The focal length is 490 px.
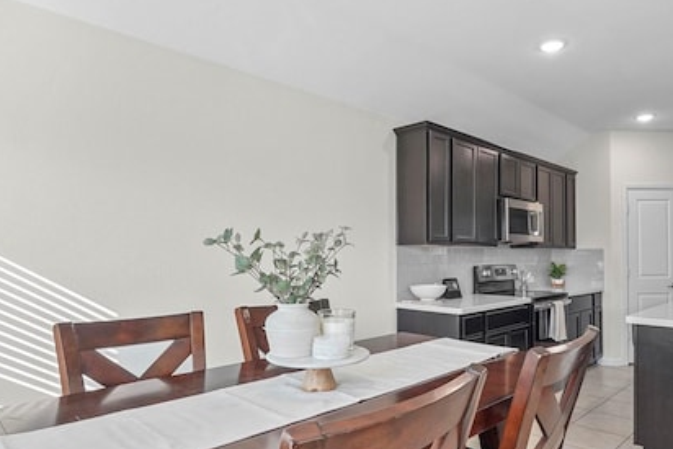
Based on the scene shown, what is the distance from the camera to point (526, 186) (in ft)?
15.9

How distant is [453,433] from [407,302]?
3.04 m

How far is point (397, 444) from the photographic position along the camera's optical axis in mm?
723

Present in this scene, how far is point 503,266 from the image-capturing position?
505cm

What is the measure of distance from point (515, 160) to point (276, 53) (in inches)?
107

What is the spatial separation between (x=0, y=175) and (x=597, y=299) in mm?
5358

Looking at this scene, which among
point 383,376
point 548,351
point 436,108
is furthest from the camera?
point 436,108

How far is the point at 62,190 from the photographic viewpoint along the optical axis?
251cm

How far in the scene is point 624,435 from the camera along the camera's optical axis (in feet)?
10.1

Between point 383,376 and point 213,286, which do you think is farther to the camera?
point 213,286

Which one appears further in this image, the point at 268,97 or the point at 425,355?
the point at 268,97

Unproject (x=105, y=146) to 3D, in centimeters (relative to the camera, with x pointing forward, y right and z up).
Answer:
(264, -115, 39)

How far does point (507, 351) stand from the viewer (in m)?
2.02

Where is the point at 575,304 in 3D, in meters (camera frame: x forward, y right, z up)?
(4.79, 2.51, -0.84)

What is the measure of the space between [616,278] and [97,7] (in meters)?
5.30

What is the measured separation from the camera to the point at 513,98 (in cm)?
421

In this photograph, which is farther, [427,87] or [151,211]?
[427,87]

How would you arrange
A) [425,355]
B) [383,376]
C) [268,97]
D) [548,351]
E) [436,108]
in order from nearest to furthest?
1. [548,351]
2. [383,376]
3. [425,355]
4. [268,97]
5. [436,108]

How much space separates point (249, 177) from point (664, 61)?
310 cm

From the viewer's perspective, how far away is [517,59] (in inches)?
135

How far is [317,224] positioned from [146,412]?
223cm

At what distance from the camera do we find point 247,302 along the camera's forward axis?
3056 millimetres

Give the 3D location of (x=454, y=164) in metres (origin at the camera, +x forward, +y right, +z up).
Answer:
(4.01, 1.00, 0.50)
